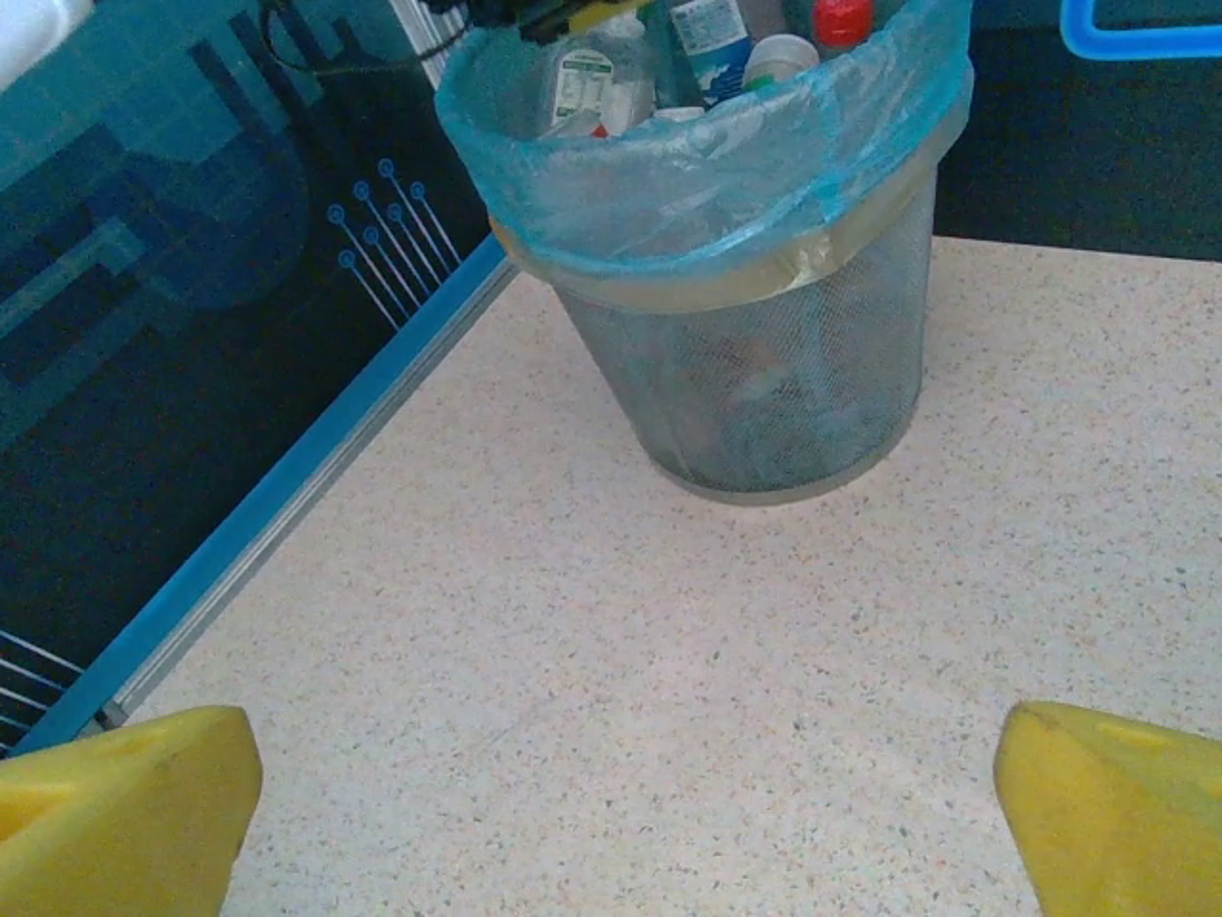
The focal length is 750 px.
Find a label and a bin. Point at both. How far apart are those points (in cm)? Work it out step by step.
Label: pixel (587, 71), depth ≈ 42.5 cm
Bin: pixel (739, 281), depth ≈ 32.2 cm
Gap in the image plane ≈ 16.2 cm
Depth gap = 42.5 - 32.2 = 10.3 cm
Straight-line distance = √(gap in the image plane² + depth gap²) = √(16.2² + 10.3²) = 19.2 cm
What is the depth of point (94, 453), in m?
0.601
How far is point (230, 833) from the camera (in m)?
0.088
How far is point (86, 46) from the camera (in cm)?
52.6
